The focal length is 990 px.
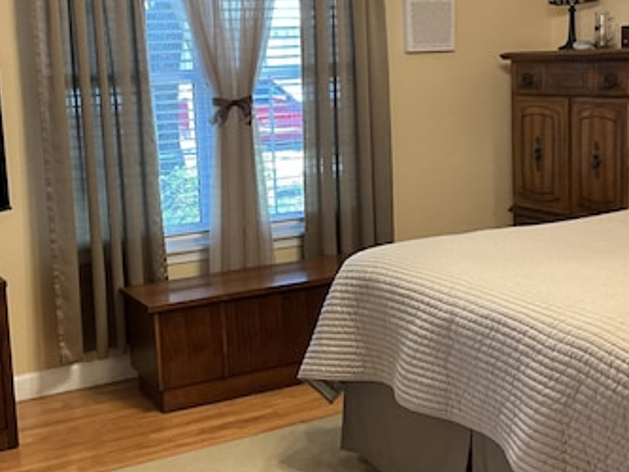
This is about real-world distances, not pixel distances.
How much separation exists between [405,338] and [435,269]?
233 mm

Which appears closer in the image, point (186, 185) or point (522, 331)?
point (522, 331)

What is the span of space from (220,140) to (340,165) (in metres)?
0.62

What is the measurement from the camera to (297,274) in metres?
4.38

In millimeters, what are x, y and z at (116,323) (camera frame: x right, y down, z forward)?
(-862, 381, 4369)

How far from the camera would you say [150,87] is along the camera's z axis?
4.26 meters

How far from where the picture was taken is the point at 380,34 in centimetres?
471

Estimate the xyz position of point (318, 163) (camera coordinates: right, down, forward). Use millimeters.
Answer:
(19, -343, 4674)

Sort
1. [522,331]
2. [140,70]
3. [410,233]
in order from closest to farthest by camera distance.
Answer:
[522,331], [140,70], [410,233]

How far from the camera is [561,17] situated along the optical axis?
5.28 meters

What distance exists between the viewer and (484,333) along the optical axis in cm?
263

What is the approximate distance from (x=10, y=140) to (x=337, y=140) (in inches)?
58.3

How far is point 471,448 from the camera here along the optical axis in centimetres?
284

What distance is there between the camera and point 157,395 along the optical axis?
4120mm

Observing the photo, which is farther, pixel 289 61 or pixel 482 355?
pixel 289 61

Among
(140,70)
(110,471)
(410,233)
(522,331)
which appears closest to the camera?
(522,331)

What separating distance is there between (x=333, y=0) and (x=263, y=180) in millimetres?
899

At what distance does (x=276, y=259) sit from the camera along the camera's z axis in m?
4.77

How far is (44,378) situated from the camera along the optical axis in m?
4.37

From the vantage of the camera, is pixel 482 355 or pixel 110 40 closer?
pixel 482 355

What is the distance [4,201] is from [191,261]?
96 centimetres

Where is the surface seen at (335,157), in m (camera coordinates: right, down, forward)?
(0.10, -0.37, 4.71)

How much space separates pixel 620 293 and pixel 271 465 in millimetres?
1483
